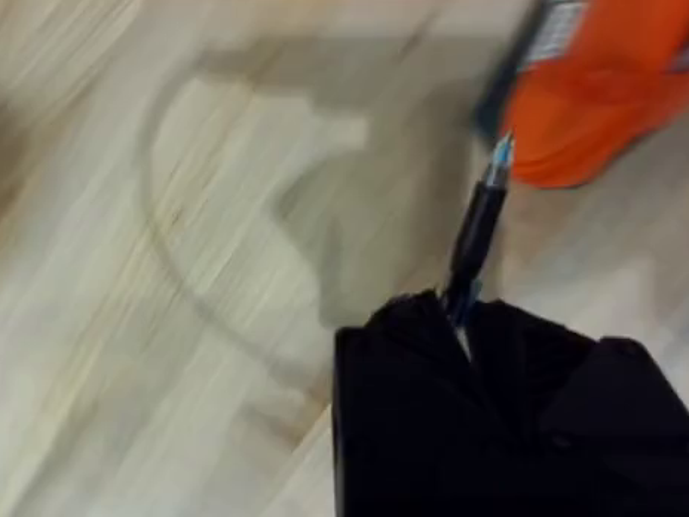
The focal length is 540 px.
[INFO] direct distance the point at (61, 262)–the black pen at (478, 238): 26 cm
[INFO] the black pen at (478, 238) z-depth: 20 cm
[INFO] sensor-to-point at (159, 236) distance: 33 cm
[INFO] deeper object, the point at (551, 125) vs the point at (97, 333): the point at (97, 333)
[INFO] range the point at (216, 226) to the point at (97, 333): 11 cm
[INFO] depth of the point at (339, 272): 33 cm
